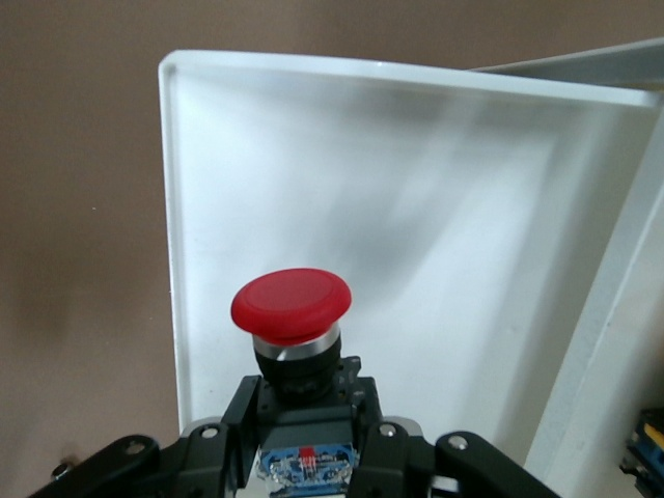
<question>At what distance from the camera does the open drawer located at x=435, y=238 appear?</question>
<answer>21.2 cm.</answer>
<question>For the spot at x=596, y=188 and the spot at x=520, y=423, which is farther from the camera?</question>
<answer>The spot at x=520, y=423.</answer>
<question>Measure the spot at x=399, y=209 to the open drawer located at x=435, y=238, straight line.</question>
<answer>2.6 cm.</answer>
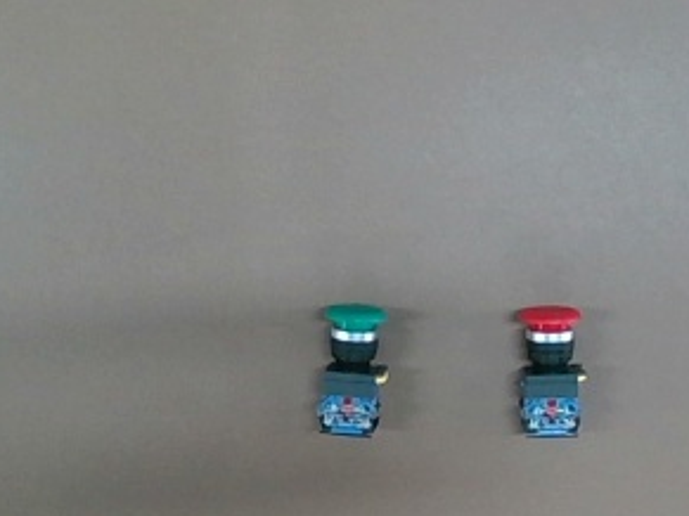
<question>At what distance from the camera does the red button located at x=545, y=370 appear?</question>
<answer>54.8 cm.</answer>
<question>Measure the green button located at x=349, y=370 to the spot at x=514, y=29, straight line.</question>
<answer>23.0 cm.</answer>
